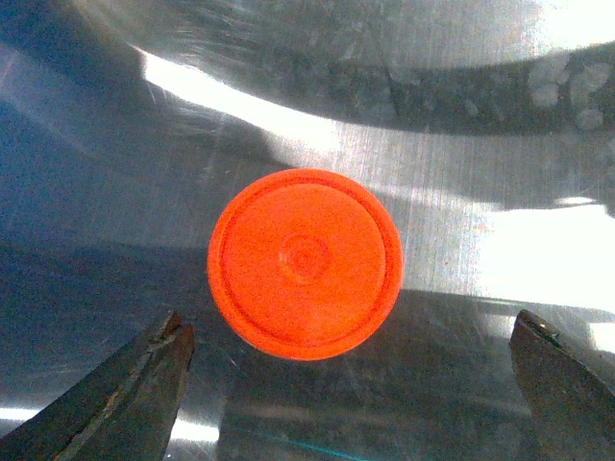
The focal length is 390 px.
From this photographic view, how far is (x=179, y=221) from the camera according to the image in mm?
177

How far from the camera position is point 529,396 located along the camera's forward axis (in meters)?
0.092

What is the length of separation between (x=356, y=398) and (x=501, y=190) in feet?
0.364

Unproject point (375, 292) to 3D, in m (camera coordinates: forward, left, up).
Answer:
(0.090, -0.014, -0.012)

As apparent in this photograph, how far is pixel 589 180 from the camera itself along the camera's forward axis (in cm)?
17.4

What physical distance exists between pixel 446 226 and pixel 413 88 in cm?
7.6

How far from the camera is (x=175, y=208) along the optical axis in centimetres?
17.9

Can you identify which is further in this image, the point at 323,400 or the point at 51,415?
the point at 323,400

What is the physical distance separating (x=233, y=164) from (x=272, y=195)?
0.335ft

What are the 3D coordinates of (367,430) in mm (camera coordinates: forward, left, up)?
(146, -20, -73)

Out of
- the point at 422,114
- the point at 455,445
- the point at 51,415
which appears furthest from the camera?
the point at 422,114

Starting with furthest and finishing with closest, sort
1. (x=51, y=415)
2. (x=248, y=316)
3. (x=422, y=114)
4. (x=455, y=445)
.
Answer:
(x=422, y=114), (x=455, y=445), (x=248, y=316), (x=51, y=415)

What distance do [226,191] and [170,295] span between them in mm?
53

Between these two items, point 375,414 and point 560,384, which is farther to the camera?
point 375,414

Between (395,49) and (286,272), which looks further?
(395,49)

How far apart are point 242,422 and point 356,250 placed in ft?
0.314

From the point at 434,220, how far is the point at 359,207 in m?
0.091

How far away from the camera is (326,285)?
9.0 centimetres

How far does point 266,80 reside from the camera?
0.670ft

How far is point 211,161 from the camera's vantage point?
0.613ft

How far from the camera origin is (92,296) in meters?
0.167

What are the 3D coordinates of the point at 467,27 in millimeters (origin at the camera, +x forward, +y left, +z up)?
(207, -82, 114)

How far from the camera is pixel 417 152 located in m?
0.184
